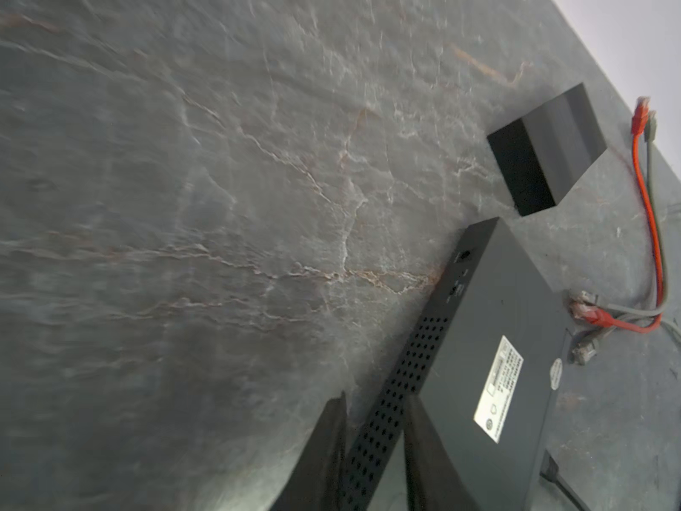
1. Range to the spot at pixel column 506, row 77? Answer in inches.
9.4
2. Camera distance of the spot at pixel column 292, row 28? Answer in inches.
5.9
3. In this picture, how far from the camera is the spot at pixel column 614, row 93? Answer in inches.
14.4
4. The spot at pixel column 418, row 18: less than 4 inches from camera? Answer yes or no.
No.
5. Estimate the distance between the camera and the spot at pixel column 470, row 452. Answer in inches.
5.1
